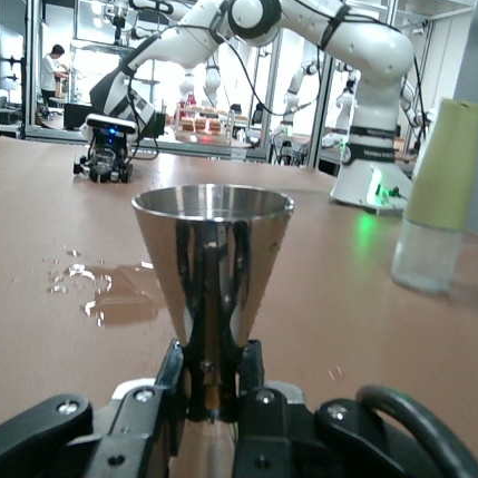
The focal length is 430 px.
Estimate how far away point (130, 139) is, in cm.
103.4
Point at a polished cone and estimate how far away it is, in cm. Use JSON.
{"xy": [212, 235], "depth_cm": 10.8}
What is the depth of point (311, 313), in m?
0.437
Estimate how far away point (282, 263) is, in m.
0.571
